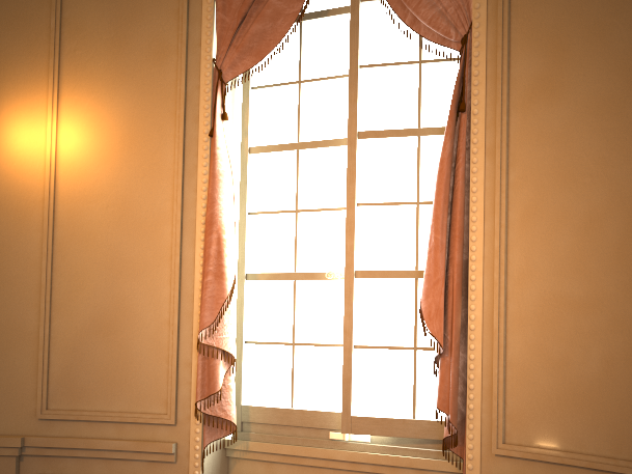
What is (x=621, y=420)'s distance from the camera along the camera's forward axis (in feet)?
10.1

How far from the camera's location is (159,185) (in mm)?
4419

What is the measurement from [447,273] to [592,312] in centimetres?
63

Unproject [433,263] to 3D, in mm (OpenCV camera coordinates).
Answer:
(465, 108, 3637)

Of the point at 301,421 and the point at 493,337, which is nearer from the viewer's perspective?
the point at 493,337

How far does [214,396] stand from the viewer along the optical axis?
4146 mm

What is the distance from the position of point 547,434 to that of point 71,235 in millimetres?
2452

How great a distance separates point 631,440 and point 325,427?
60.5 inches

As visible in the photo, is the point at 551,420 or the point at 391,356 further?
the point at 391,356

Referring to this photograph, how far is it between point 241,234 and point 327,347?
728 mm

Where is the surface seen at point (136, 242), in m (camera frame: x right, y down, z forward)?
(-0.86, 0.03, 4.42)

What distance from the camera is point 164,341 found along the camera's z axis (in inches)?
171

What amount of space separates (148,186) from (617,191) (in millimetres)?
2232

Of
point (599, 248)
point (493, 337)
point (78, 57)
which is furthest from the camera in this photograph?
point (78, 57)

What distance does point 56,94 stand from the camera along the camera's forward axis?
179 inches

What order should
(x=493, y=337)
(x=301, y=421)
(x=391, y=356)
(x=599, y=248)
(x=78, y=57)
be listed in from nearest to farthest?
(x=599, y=248)
(x=493, y=337)
(x=391, y=356)
(x=301, y=421)
(x=78, y=57)

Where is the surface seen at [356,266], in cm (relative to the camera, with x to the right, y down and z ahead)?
(18, 13, 408)

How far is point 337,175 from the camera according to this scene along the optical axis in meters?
4.29

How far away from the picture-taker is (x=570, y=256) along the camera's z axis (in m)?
3.31

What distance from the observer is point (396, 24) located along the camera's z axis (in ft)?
13.1

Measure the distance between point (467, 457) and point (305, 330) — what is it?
1.08m

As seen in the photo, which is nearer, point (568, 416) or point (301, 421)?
point (568, 416)

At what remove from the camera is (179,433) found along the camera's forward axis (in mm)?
4267
